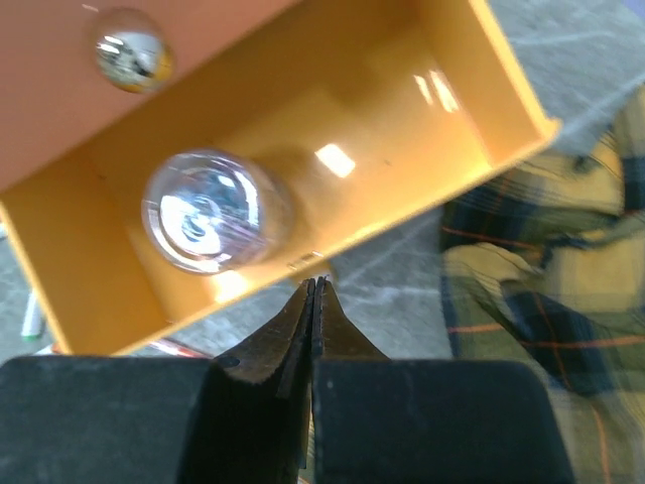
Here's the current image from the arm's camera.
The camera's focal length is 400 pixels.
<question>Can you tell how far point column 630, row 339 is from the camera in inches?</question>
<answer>about 9.2 in</answer>
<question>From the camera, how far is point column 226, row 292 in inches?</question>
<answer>about 9.5 in</answer>
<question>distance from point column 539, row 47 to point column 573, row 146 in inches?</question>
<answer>about 3.1 in</answer>
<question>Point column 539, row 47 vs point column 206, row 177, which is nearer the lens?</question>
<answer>point column 206, row 177</answer>
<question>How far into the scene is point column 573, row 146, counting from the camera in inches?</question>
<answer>about 11.5 in</answer>
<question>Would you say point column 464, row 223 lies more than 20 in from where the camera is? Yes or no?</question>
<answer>no</answer>
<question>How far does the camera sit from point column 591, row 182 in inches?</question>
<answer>about 10.5 in</answer>
